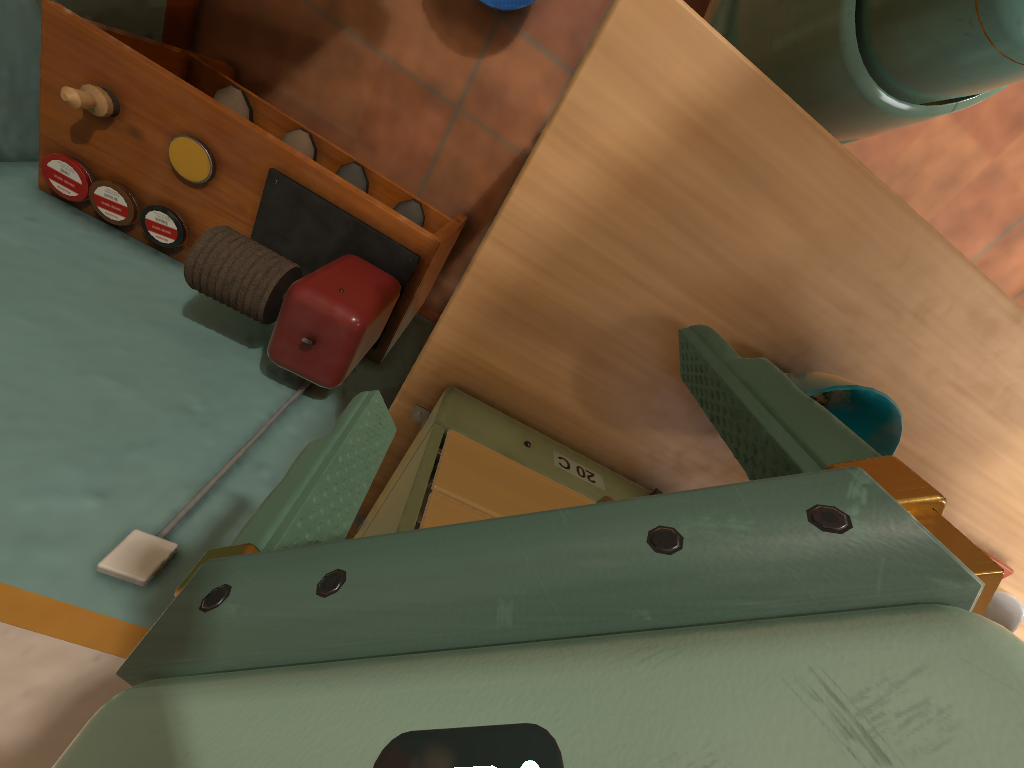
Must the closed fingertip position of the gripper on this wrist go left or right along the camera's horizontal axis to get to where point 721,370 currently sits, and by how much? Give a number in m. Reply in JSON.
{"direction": "right", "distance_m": 0.052}

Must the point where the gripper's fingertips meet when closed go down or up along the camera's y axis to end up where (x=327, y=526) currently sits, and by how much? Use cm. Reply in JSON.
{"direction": "down", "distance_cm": 3.9}

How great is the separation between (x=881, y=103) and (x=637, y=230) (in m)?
0.516

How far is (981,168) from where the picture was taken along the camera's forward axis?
1.027m

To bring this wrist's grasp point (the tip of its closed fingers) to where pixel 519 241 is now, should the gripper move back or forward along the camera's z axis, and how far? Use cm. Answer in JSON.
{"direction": "forward", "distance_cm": 17.7}

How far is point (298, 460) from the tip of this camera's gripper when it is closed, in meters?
0.079

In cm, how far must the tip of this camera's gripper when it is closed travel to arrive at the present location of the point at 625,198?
22.8

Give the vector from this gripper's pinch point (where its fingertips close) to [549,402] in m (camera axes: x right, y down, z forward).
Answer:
(0.032, 0.019, 0.250)

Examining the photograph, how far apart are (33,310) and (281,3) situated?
856mm

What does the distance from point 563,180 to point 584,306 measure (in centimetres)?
10.1

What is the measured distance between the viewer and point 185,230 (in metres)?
0.740

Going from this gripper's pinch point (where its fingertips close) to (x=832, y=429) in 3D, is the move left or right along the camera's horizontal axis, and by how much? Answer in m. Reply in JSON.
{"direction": "right", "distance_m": 0.060}

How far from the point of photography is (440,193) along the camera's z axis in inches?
43.29

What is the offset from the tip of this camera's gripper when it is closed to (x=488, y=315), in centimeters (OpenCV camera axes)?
(-2.6, -6.1, 20.8)

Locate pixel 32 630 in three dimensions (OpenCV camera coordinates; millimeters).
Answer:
(-395, 203, 335)

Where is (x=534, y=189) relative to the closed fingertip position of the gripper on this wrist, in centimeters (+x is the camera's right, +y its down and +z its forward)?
(1.2, -14.8, 15.8)

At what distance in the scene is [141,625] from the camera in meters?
0.372

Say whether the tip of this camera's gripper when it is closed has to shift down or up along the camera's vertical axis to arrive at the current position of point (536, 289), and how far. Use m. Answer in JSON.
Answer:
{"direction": "up", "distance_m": 0.081}

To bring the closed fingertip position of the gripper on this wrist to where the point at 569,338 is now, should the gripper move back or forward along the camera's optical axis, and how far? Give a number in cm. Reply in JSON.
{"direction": "forward", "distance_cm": 21.6}

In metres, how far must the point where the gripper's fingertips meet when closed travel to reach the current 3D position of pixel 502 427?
0.235
